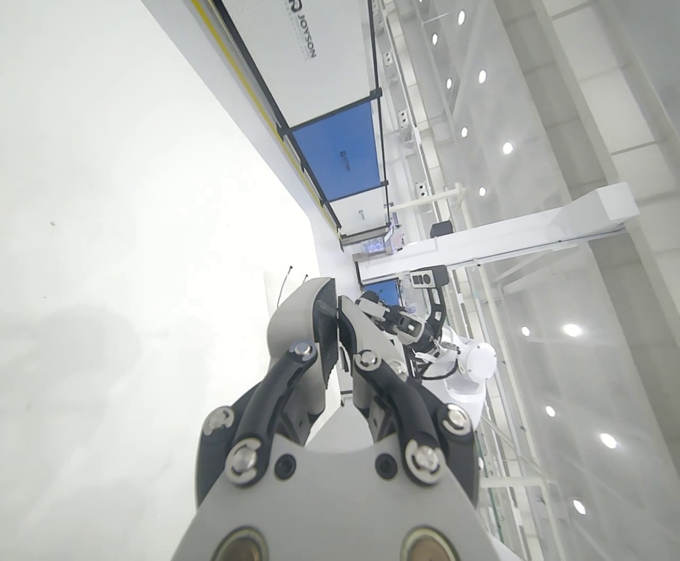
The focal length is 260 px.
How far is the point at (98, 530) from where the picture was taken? About 0.142 m from the camera.
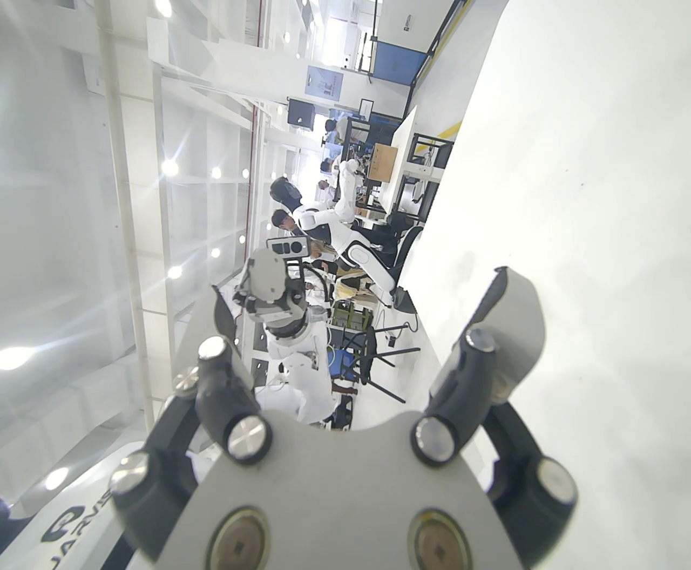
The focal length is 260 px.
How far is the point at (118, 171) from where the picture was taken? About 2.813 m from the camera.
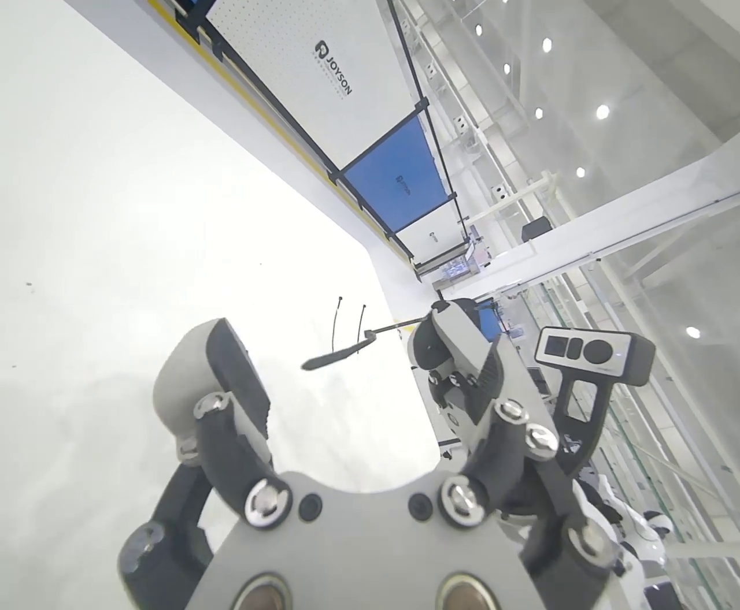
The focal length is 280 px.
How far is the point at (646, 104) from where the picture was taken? About 2.357 m from the camera.
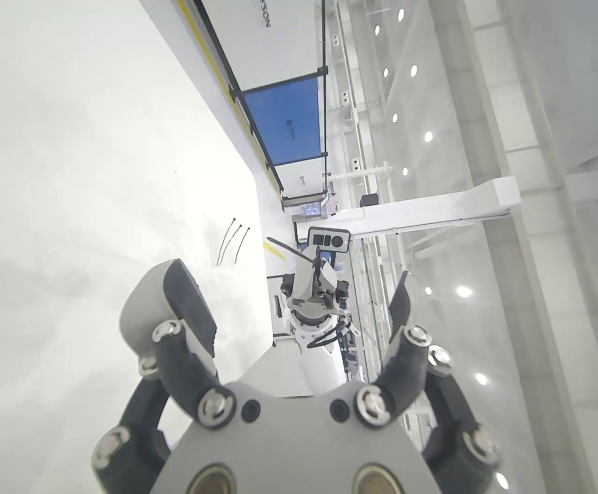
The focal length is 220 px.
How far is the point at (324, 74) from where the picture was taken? About 2.006 m from the camera.
